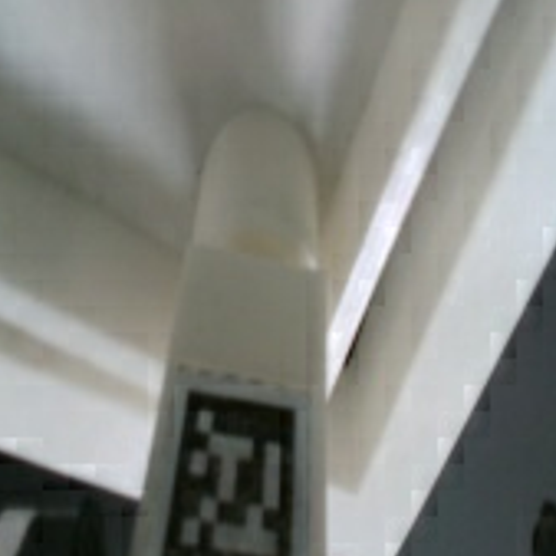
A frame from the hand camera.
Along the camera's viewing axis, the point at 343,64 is 12.8 centimetres out.
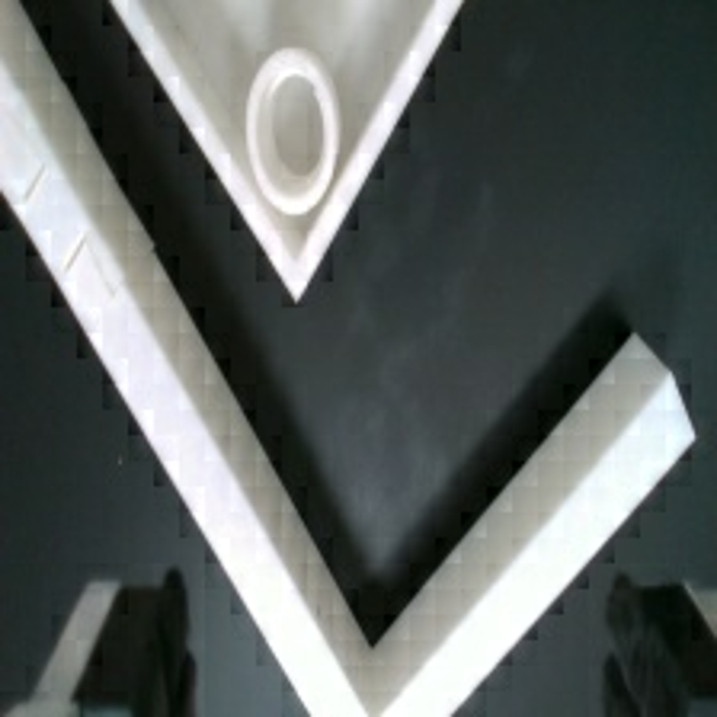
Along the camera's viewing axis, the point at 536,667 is 25.8 centimetres out.
